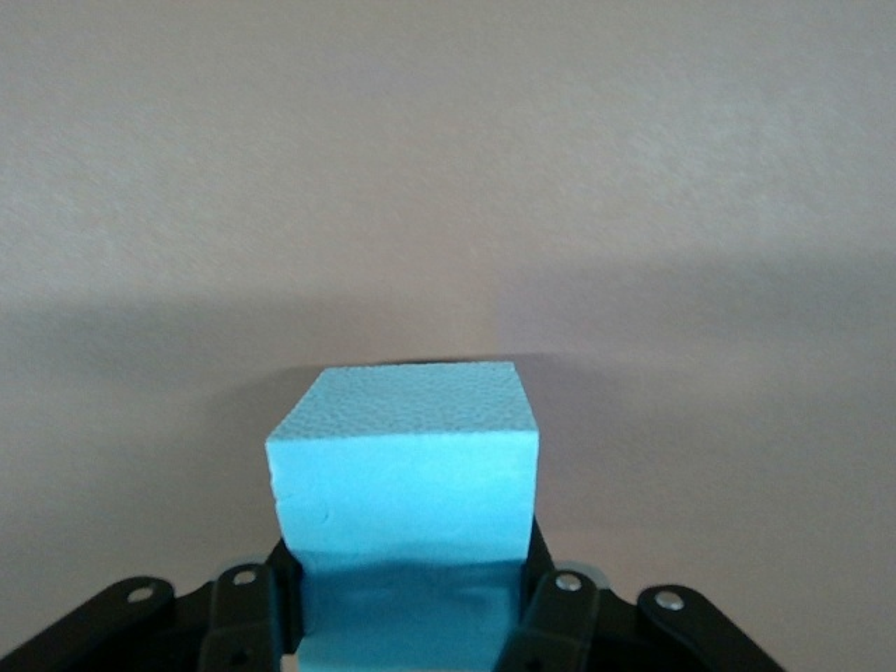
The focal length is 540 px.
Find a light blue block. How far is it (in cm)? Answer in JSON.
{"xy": [402, 465], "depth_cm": 12.2}
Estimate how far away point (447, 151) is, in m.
0.19
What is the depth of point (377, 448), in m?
0.12
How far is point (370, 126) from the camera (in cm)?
18.4
